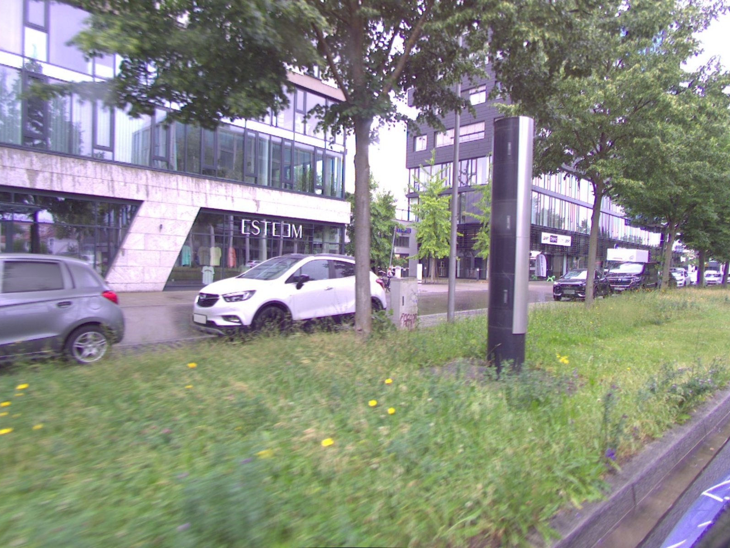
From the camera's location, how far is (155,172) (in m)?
17.2

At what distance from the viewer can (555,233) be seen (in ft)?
140

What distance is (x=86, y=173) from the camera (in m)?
15.6

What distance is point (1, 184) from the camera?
14018mm

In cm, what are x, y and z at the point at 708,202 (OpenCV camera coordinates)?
(1697, -342, 2283)

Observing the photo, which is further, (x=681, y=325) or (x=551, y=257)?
(x=551, y=257)

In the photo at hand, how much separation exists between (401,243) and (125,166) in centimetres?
3057

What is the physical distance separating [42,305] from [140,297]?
33.9 feet

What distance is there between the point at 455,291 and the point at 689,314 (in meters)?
7.77

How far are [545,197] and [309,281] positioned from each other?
134ft

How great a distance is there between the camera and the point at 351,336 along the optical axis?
6998 mm

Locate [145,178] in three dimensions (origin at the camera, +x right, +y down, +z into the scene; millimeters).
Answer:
(-8331, -3494, 16931)

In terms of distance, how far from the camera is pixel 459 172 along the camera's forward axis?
33.7 ft

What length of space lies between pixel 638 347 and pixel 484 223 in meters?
30.8

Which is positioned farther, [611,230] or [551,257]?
[611,230]

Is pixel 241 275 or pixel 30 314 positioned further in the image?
pixel 241 275

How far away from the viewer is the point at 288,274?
27.3 ft

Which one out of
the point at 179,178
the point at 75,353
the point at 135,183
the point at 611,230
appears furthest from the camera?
the point at 611,230

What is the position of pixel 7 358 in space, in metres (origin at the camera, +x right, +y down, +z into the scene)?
(-4.31, 0.98, 5.35)

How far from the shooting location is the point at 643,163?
1237 centimetres

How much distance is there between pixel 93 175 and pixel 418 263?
88.4 feet

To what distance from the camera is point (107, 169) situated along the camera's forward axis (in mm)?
16046

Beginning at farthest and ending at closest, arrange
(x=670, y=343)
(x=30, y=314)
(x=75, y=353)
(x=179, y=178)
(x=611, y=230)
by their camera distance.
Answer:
(x=611, y=230) → (x=179, y=178) → (x=670, y=343) → (x=75, y=353) → (x=30, y=314)
